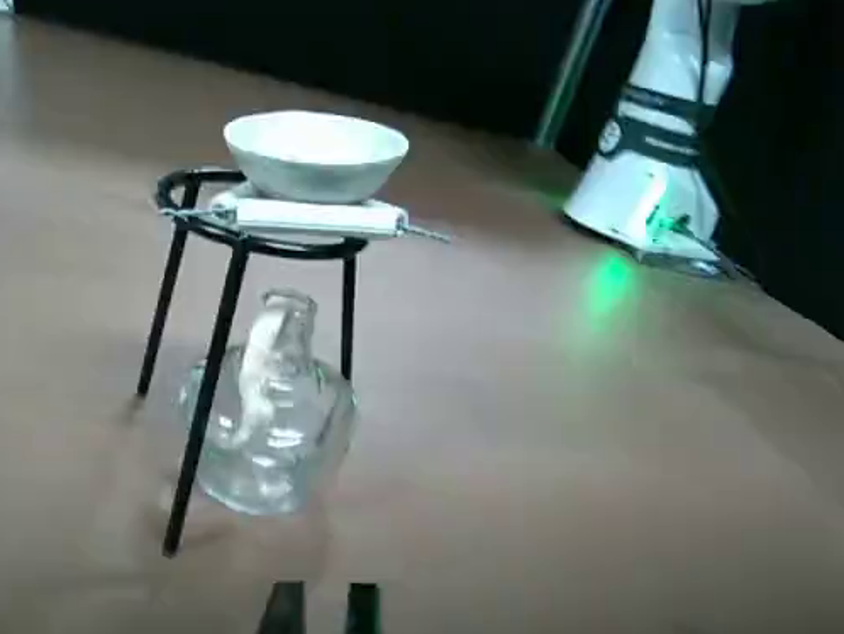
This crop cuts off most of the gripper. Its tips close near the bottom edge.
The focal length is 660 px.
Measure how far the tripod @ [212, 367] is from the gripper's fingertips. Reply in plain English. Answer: The tripod @ [212, 367] is 109 millimeters away.
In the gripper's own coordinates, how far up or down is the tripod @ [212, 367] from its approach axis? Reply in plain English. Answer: Go 53 millimeters up.
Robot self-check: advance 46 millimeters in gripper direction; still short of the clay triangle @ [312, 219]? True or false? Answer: true
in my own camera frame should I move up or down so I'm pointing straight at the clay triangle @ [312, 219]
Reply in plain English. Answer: Up, in its own frame.
